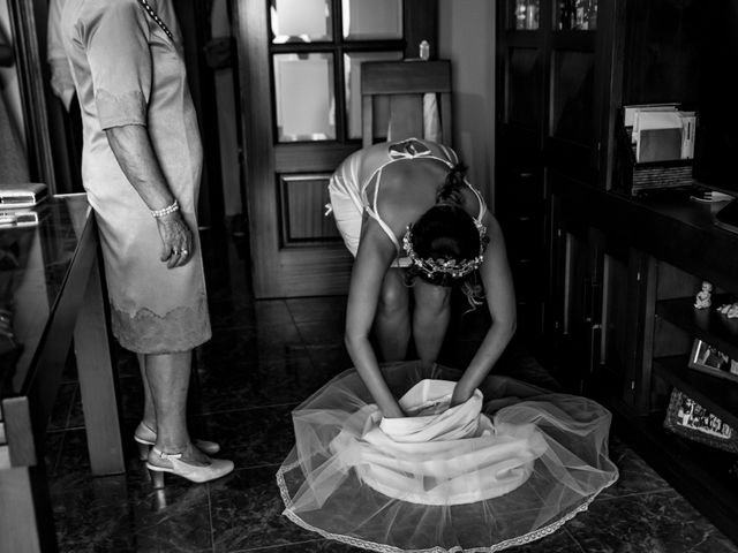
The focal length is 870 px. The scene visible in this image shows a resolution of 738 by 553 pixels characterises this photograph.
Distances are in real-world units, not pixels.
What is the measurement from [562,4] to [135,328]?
1.69 meters

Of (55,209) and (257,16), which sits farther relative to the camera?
(257,16)

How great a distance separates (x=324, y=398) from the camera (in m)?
2.68

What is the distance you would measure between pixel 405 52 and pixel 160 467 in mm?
2394

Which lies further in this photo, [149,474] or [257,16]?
[257,16]

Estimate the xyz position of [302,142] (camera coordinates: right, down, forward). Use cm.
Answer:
(-31, -63, 408)

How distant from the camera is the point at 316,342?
11.9 ft

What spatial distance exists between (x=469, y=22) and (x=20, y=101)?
205 cm

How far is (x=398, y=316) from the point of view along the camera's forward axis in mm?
3025

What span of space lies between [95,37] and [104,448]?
118cm

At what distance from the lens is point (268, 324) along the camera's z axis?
388 cm

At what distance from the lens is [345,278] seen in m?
4.27

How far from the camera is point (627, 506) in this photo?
2.29 meters

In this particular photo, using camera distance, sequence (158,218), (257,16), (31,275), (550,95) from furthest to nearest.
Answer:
(257,16)
(550,95)
(158,218)
(31,275)

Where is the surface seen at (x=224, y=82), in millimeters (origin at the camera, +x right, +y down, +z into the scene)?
(-956, -1283, 5738)

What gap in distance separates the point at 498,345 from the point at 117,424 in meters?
1.12

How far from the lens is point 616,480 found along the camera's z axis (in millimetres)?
2389

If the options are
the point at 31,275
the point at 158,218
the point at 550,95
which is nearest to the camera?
the point at 31,275

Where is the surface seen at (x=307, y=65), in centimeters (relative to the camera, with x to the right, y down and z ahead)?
(-28, -98, 400)

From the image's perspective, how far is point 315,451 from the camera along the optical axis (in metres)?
2.46

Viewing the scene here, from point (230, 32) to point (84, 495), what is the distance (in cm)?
365

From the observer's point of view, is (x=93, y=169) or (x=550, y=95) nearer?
(x=93, y=169)

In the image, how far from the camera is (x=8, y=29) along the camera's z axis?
3.82 metres
